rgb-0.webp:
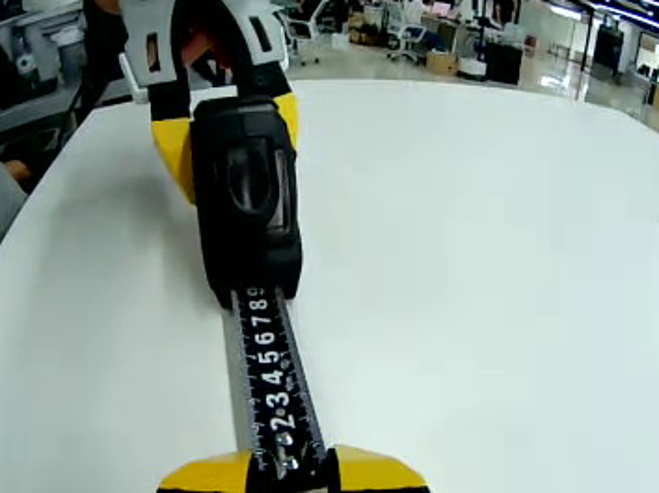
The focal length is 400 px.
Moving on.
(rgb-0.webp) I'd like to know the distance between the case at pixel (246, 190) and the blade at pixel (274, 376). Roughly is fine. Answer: 77 mm.
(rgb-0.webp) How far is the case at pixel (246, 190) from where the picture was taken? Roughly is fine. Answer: 162 mm.
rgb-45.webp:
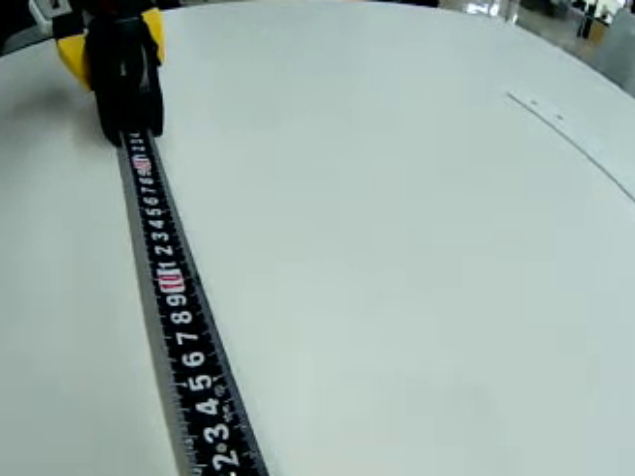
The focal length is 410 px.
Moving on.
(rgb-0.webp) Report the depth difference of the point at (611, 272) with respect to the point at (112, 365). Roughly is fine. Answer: 80 mm.
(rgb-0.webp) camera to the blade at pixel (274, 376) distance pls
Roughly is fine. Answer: 134 mm.
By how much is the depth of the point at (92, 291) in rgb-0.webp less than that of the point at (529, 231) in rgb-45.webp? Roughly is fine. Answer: 61 mm.
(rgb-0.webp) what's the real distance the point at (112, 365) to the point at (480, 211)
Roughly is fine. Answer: 252 mm.
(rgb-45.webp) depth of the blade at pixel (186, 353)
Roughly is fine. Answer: 137 mm.
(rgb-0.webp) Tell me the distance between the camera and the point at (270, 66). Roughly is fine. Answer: 216 mm.
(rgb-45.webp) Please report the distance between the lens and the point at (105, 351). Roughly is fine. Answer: 146 mm.
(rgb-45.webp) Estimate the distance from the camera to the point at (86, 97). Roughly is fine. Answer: 317 mm.
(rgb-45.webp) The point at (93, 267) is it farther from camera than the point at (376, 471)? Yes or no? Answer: Yes.
